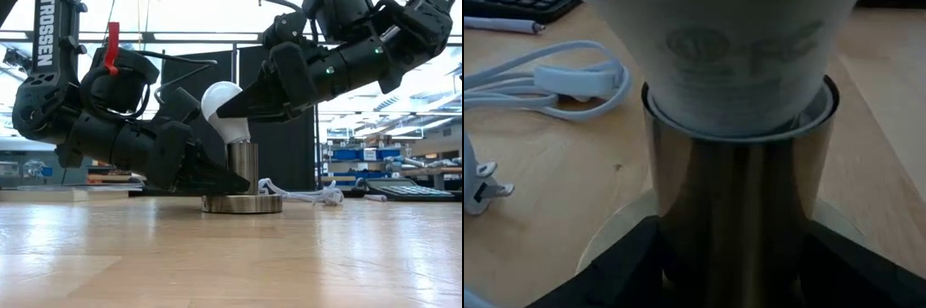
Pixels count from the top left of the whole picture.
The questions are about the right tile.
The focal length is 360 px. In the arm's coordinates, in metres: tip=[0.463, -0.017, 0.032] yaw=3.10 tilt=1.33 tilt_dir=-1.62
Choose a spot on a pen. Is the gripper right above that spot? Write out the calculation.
Pen: at (488, 21)
Spot straight below the gripper: (722, 299)
Gap right in the image: about -0.221 m
Gap up in the image: about 0.303 m
Image right, in the arm's axes = (cos(yaw), sin(yaw)) = (cos(3.10), sin(3.10)) = (-0.999, 0.042)
Image up, in the arm's axes = (-sin(yaw), cos(yaw)) = (-0.042, -0.999)
Move = gap right * image right + gap up * image up = -0.221 * (-0.999, 0.042) + 0.303 * (-0.042, -0.999) = (0.208, -0.312) m
Target = tip + move = (0.463, -0.017) + (0.208, -0.312) = (0.671, -0.329) m
Length of the move = sqrt(0.208^2 + (-0.312)^2) = 0.375 m
Lined up (within 0.02 m)? 0.375 >= 0.02, so no
